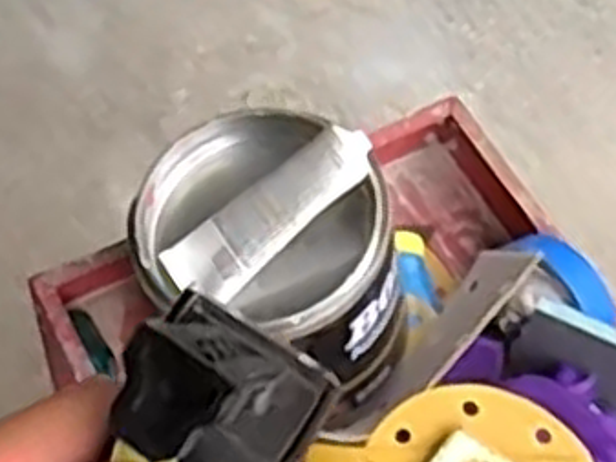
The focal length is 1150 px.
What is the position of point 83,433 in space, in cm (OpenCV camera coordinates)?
(-5.0, 4.5, 25.4)

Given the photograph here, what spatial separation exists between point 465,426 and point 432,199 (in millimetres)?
233

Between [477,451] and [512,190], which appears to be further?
[512,190]

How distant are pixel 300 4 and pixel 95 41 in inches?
13.30

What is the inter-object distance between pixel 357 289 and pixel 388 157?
0.784 ft

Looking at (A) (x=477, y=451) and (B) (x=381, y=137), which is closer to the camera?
(A) (x=477, y=451)

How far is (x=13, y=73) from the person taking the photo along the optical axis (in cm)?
173.0

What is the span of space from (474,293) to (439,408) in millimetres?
105

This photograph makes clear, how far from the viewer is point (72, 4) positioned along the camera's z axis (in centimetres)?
180.0

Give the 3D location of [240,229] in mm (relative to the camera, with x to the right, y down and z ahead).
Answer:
(-39, -1, 661)

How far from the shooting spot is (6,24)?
175.0 centimetres

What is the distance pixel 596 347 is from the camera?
732mm

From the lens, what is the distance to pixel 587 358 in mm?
735

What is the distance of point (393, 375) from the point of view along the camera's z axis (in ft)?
2.505

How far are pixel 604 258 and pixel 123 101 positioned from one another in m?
0.745

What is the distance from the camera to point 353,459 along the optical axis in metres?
0.696

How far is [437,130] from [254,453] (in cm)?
66.2

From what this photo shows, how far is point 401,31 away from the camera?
185.2 centimetres

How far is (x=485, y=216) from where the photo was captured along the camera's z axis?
901 mm

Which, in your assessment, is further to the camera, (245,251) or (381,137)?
(381,137)

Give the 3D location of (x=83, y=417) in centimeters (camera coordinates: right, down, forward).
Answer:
(-5.0, 4.2, 25.6)
